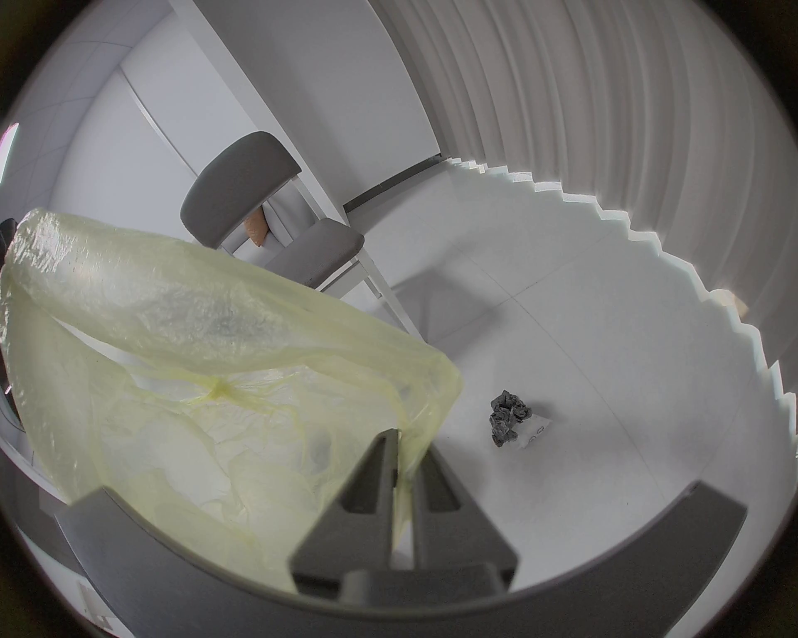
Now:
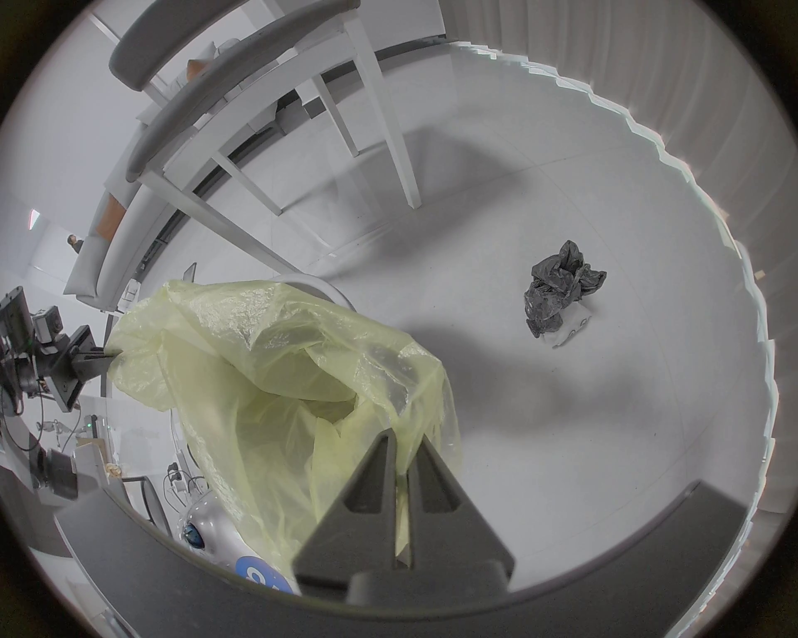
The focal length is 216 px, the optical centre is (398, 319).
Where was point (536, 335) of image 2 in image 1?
[499, 445]
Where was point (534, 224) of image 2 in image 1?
[507, 354]
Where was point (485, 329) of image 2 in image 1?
[469, 439]
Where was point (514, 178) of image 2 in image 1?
[494, 314]
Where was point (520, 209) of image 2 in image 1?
[497, 342]
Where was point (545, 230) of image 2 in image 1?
[515, 357]
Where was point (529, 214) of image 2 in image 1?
[504, 345]
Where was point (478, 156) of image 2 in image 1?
[467, 296]
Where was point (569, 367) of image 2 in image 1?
[534, 463]
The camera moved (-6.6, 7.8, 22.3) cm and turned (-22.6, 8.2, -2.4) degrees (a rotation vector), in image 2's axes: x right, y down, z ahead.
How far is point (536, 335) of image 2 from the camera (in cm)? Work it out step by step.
In image 1: (499, 445)
Lens distortion: too large to triangulate
Depth by eye ≈ 29.2 cm
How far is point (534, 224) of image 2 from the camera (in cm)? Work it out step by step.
In image 1: (507, 354)
Lens distortion: too large to triangulate
Depth by eye ≈ 40.2 cm
